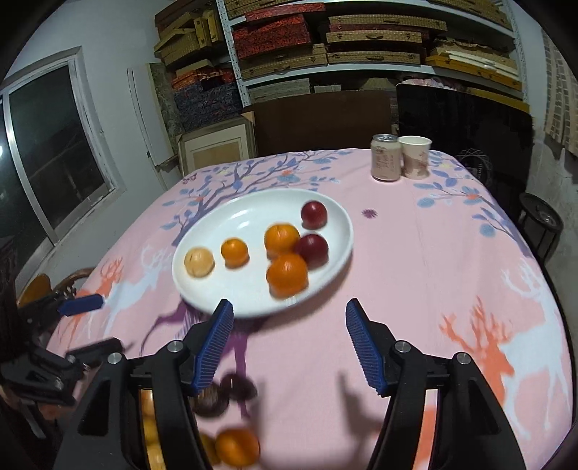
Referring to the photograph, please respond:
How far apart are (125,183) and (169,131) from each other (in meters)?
0.547

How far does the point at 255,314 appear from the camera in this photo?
0.667 ft

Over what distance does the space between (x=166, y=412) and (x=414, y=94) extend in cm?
132.4

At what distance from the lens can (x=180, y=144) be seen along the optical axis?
1394 mm

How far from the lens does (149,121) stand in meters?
1.160

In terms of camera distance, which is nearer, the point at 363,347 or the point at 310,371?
the point at 363,347

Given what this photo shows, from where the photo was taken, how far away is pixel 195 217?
446 mm

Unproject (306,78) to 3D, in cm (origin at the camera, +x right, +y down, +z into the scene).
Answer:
(9.1, -99.4, 103.8)

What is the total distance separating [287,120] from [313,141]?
206 millimetres

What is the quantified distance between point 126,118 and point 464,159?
211.3 cm

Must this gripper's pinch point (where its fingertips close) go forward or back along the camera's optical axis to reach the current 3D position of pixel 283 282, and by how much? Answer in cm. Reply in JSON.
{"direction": "forward", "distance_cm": 9.8}

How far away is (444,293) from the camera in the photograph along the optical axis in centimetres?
20.4

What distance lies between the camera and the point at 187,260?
281 mm

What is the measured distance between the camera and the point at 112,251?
0.407 metres

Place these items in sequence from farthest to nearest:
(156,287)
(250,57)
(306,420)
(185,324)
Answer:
(250,57) → (156,287) → (185,324) → (306,420)

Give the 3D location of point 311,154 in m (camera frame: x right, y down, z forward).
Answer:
(0.058, -0.259, 0.587)

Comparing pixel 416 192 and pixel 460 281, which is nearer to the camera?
pixel 460 281

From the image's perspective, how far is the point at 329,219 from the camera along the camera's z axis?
0.324m

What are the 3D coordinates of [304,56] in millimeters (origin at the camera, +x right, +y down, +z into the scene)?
(78, -1064, 907)

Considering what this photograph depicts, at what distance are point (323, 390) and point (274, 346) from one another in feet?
0.226

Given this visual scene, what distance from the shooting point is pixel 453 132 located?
33.44 inches

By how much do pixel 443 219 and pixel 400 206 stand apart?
0.081m

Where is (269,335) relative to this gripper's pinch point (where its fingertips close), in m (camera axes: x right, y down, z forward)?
(-0.023, 0.057, 0.091)

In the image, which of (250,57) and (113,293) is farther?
(250,57)

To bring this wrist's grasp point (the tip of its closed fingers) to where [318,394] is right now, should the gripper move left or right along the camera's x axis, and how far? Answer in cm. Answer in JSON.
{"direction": "right", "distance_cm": 2.4}

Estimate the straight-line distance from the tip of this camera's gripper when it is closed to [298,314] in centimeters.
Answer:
11.1

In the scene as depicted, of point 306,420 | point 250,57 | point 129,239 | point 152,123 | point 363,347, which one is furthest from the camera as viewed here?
point 152,123
